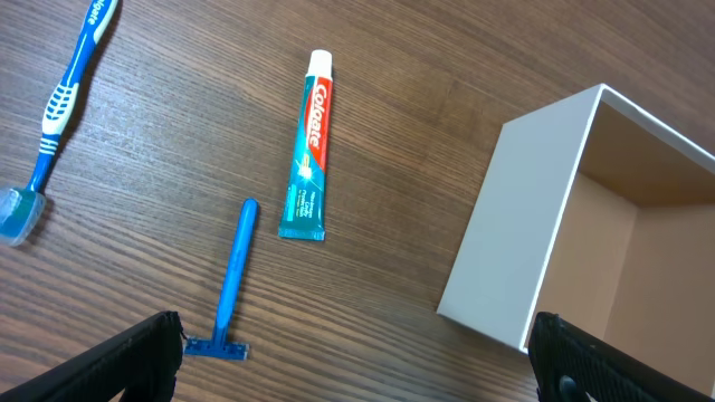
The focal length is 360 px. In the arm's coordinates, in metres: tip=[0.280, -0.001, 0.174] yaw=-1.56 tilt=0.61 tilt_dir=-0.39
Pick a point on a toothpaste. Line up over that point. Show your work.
Toothpaste: pixel (302, 225)
Going straight down, the gripper lands at: (289, 269)
Error right in the picture ≈ 0.007 m
Error up in the picture ≈ 0.034 m
Picture right, in the arm's axes = (cos(yaw), sin(yaw)) = (cos(-1.56), sin(-1.56)) = (0.011, -1.000)
Picture up, in the arm's axes = (-sin(yaw), cos(yaw)) = (1.000, 0.011)
Move = error right * picture right + error up * picture up = 0.007 * (0.011, -1.000) + 0.034 * (1.000, 0.011) = (0.034, -0.007) m
Target = tip + move = (0.280, -0.001) + (0.034, -0.007) = (0.314, -0.008) m
Length of the move = sqrt(0.034^2 + (-0.007)^2) = 0.035 m
Lined up before the move (within 0.02 m)? 0.035 >= 0.02, so no
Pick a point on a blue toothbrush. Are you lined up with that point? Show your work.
Blue toothbrush: pixel (24, 201)
Going straight down, the gripper lands at: (289, 269)
Error right in the picture ≈ -0.165 m
Error up in the picture ≈ 0.044 m
Picture right, in the arm's axes = (cos(yaw), sin(yaw)) = (cos(-1.56), sin(-1.56)) = (0.011, -1.000)
Picture up, in the arm's axes = (-sin(yaw), cos(yaw)) = (1.000, 0.011)
Move = error right * picture right + error up * picture up = -0.165 * (0.011, -1.000) + 0.044 * (1.000, 0.011) = (0.042, 0.165) m
Target = tip + move = (0.280, -0.001) + (0.042, 0.165) = (0.322, 0.164) m
Length of the move = sqrt(0.042^2 + 0.165^2) = 0.170 m
Lined up (within 0.02 m)? 0.170 >= 0.02, so no
